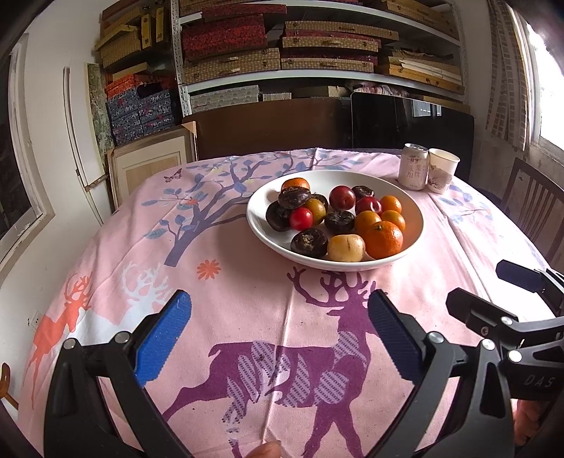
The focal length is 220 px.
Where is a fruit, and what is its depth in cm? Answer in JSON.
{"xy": [343, 248], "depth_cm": 20.7}
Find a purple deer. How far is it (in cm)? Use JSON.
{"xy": [326, 377], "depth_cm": 14.6}
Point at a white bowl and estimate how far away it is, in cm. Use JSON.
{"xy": [322, 181], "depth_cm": 39.1}
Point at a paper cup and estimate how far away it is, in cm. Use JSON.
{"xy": [443, 162], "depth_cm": 32.4}
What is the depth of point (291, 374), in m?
0.151
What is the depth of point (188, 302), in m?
0.111
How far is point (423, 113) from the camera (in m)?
0.908
